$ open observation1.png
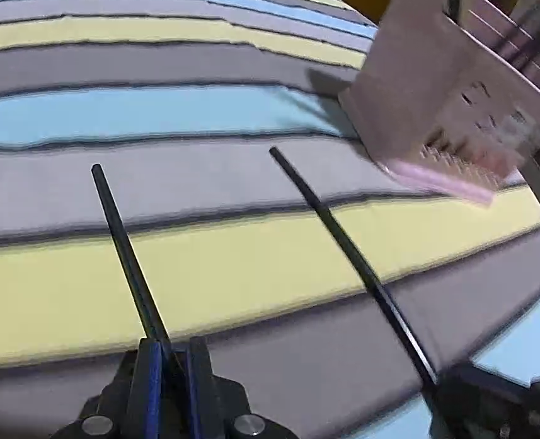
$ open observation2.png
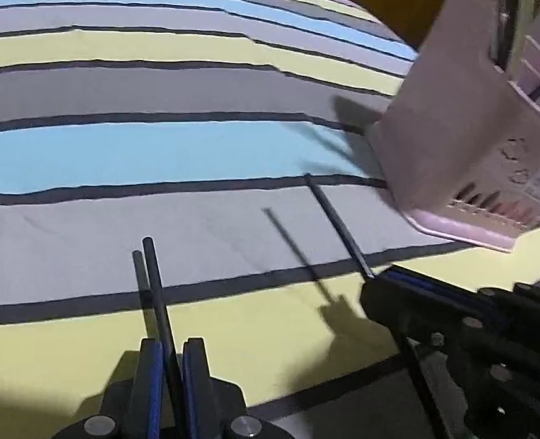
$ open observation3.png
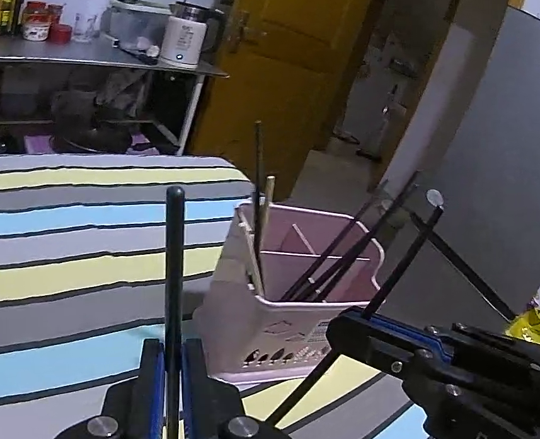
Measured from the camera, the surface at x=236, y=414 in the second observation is 85 millimeters away.
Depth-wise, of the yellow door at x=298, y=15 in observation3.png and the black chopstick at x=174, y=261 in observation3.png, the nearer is the black chopstick.
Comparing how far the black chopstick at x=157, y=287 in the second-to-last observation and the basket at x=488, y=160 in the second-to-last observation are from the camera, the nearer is the black chopstick.
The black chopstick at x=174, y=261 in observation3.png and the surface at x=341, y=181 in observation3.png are 3161 millimeters apart.
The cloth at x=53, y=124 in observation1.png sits 166 millimeters from the camera.
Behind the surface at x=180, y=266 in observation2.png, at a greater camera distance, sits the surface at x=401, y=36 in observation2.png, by 1611 millimeters.
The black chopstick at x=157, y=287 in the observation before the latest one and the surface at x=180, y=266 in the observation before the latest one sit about 17 millimeters from each other.
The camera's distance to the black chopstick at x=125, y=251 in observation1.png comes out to 140 millimeters.
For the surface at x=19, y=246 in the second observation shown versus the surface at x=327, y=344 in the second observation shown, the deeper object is the surface at x=327, y=344 in the second observation shown.
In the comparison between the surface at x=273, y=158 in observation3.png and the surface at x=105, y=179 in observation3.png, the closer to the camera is the surface at x=105, y=179 in observation3.png.
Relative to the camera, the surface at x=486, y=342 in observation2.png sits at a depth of 105 millimeters.
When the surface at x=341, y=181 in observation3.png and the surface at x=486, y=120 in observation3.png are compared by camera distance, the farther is the surface at x=341, y=181 in observation3.png.
